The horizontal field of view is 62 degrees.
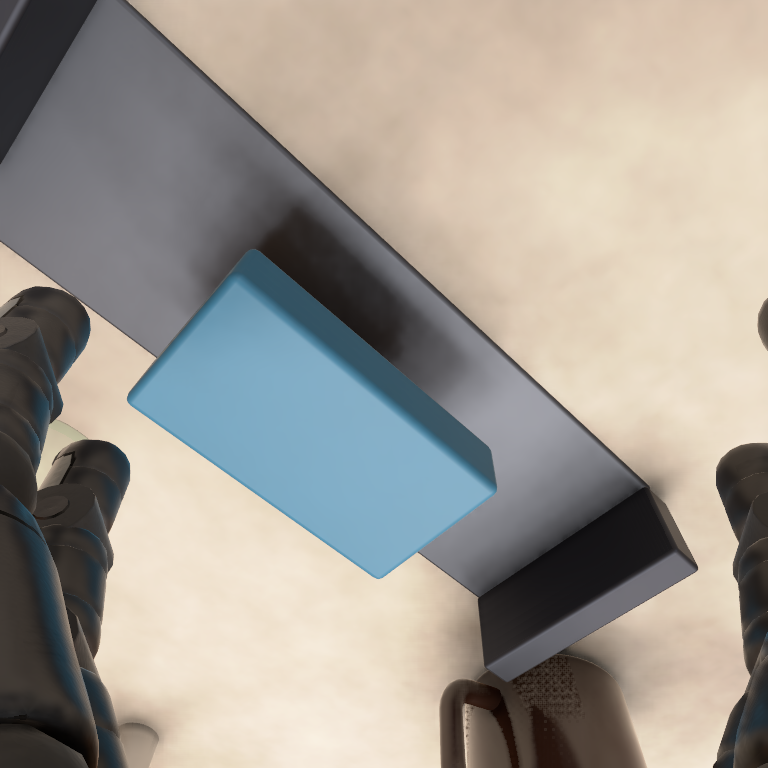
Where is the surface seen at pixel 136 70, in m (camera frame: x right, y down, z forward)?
(-0.080, -0.102, 0.207)

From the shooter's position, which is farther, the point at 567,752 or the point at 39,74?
the point at 567,752

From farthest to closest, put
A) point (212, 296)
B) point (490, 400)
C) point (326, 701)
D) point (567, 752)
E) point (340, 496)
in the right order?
point (326, 701) → point (567, 752) → point (490, 400) → point (340, 496) → point (212, 296)

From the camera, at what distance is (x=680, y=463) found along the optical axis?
27.3 cm

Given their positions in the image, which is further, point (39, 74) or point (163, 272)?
point (163, 272)

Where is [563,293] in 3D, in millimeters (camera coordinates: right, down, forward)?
(67, -34, 239)

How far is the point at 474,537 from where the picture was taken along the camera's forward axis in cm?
29.6

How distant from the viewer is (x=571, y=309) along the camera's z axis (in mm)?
242

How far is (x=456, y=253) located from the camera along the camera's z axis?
0.765 ft

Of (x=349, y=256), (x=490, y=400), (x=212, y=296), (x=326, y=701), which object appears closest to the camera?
(x=212, y=296)

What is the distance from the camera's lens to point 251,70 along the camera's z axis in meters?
0.21

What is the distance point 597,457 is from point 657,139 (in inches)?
5.01

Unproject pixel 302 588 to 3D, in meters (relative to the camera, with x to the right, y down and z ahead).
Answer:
(-0.041, 0.103, 0.321)

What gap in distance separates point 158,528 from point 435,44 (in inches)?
9.45

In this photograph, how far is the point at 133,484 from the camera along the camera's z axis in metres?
0.29

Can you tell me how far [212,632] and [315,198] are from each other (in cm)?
23.9

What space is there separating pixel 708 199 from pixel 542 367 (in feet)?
0.27

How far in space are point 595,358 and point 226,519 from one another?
18.1 cm

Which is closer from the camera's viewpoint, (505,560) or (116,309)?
(116,309)

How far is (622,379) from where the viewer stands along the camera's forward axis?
0.26m

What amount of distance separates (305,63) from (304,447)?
123 millimetres

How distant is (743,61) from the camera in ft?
0.65

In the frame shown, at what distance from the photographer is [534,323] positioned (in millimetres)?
245
